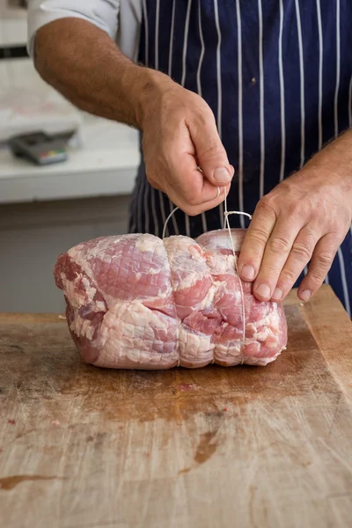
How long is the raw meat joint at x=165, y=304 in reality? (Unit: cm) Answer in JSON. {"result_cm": 22.5}
